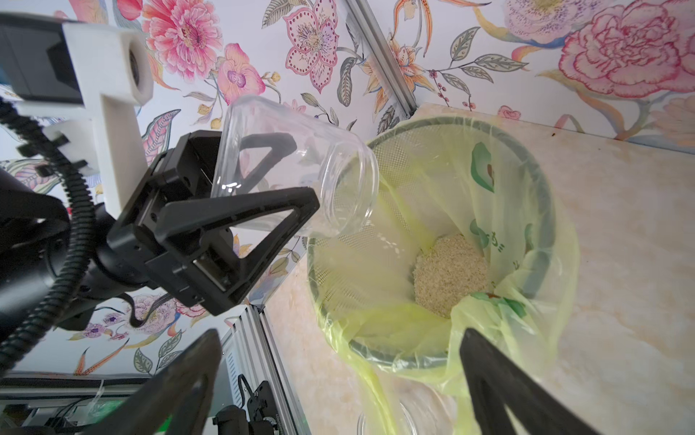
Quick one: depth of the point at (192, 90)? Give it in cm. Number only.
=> 46.3
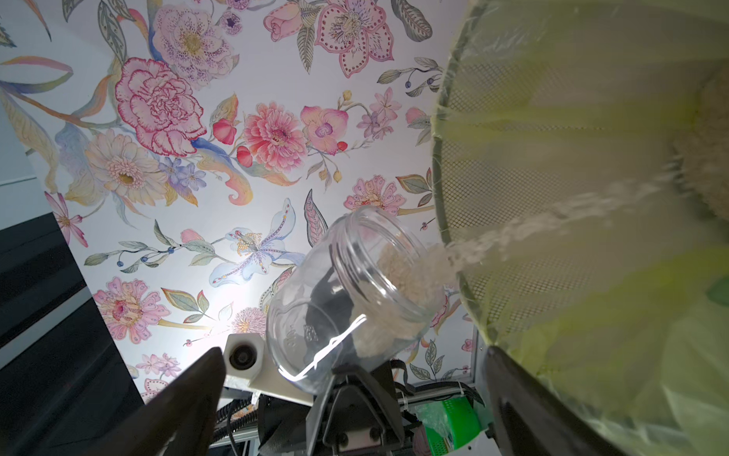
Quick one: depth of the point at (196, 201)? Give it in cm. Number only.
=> 54.1
